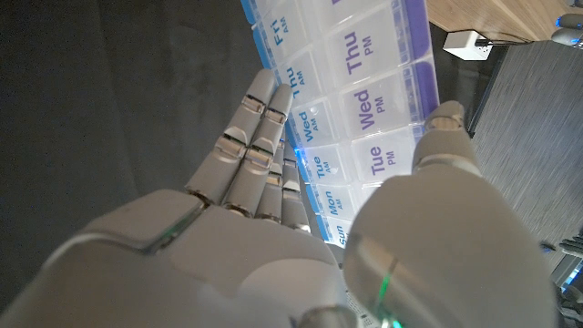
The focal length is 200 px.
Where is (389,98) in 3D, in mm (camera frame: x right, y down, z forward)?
(52, -37, 111)

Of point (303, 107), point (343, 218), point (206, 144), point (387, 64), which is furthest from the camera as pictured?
point (206, 144)

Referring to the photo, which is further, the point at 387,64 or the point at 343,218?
the point at 343,218

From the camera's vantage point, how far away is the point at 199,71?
403 mm

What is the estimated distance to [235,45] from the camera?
1.348 feet

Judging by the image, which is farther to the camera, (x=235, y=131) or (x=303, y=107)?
(x=303, y=107)

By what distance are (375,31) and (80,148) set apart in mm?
514

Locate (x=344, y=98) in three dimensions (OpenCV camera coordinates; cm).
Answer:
(3.0, -4.1, 12.3)

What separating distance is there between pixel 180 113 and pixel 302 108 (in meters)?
0.373

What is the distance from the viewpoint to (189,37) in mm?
377

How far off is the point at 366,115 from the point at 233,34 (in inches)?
15.57

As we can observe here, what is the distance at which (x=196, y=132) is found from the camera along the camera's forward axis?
1.452 feet

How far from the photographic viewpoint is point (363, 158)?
0.133 m

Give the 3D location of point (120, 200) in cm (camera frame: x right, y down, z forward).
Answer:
(-37.3, 5.9, 43.2)

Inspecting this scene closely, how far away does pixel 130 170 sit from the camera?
0.419m

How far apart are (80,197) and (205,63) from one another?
348mm

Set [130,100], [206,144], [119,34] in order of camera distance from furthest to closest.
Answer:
[206,144]
[130,100]
[119,34]

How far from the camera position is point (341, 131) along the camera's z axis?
13.3cm

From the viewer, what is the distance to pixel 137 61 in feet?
1.178

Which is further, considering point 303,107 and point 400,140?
point 303,107

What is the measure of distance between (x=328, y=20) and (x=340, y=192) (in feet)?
0.333

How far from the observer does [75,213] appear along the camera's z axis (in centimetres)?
40.8

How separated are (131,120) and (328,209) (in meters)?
0.423
